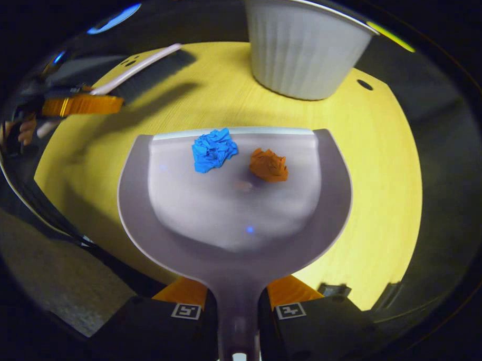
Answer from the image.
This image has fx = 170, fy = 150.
is the blue scrap over 4 inches wide
Write 1 for yes and 0 for no.
0
Please report the distance between the lens and the blue scrap.
Maybe 6.7 inches.
Let me know the depth of the dustpan.
That's 6.3 inches.
